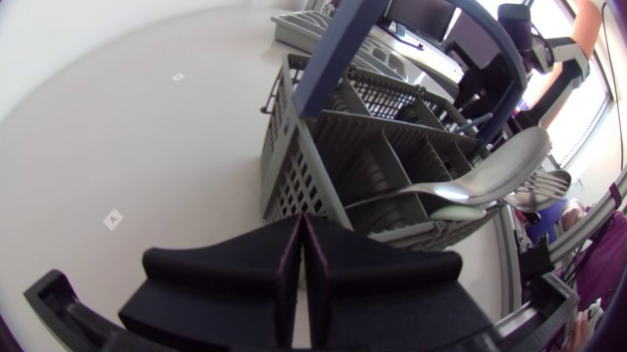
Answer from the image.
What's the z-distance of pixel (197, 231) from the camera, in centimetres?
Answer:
16.9
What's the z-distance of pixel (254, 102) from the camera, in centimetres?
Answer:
29.1
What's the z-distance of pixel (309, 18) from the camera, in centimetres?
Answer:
50.9
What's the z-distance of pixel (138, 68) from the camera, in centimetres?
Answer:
25.6
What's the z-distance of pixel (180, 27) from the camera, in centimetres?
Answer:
38.1
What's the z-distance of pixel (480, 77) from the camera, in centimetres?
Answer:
21.8
